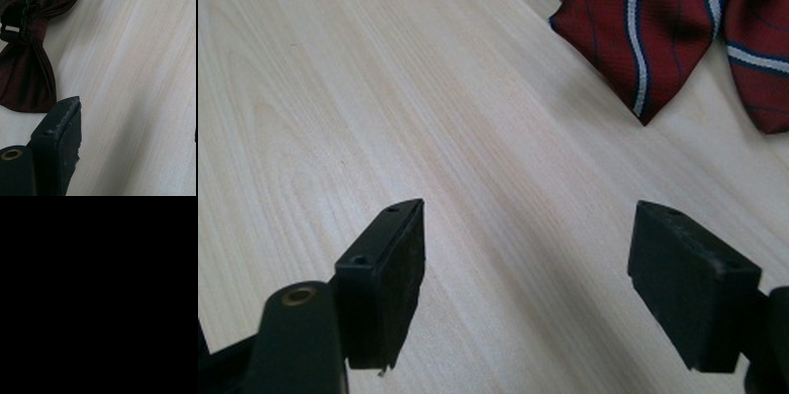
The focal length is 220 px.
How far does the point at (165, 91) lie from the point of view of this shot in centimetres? ~16.3 cm
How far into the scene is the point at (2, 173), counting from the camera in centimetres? ~6.2 cm
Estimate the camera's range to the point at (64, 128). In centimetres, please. ~7.9 cm
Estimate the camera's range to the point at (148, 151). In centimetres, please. ~15.6 cm
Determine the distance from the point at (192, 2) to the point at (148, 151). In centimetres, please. ~12.6 cm
